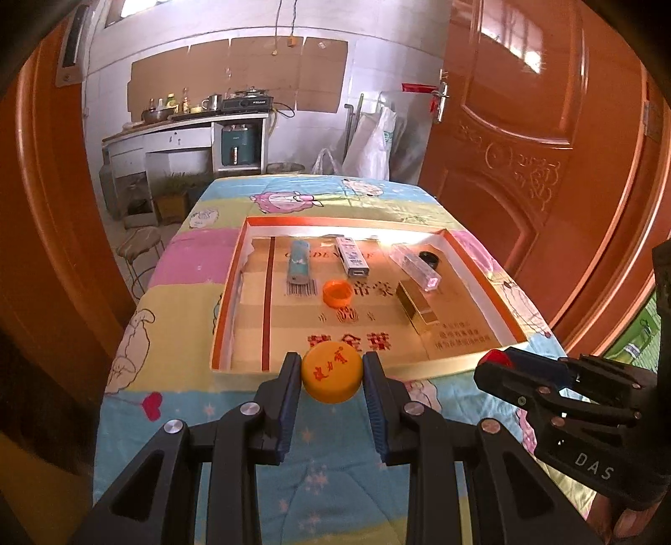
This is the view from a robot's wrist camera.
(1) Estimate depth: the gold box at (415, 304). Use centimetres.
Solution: 25.0 cm
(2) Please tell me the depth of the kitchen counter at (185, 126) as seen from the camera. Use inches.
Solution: 44.5 in
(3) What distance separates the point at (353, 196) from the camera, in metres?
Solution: 0.492 m
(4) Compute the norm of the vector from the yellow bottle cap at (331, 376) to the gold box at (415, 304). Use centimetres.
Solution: 16.4 cm
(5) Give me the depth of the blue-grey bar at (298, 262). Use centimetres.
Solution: 28.0 cm
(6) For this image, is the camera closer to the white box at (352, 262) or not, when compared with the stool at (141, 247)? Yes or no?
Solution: yes
